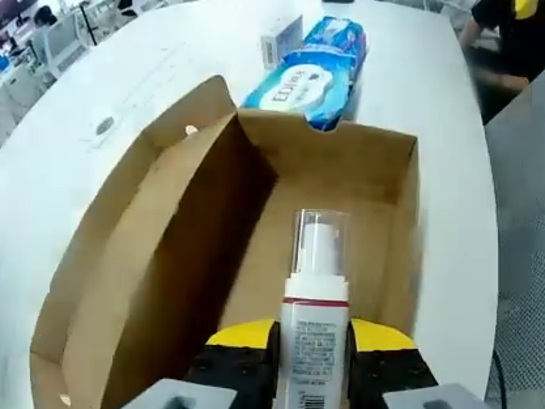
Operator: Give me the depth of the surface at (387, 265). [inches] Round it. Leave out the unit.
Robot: 9
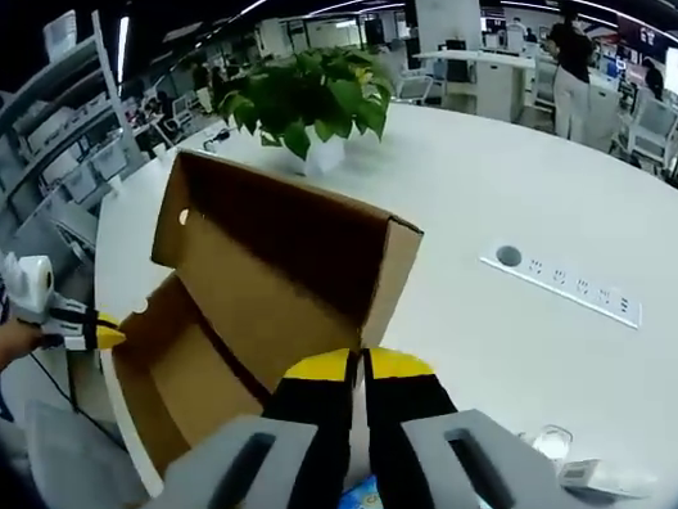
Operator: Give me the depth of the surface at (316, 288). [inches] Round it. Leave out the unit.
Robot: 7
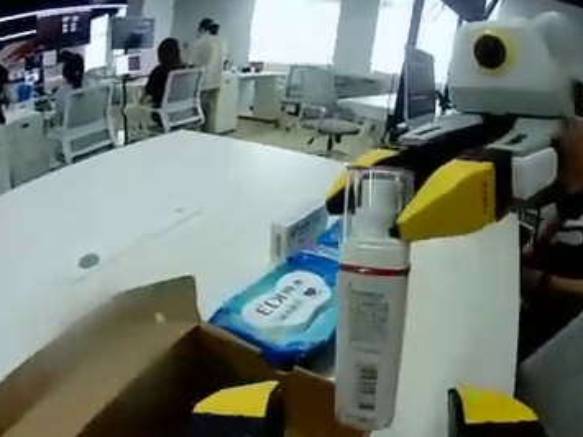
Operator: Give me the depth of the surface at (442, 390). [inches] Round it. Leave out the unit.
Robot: 12
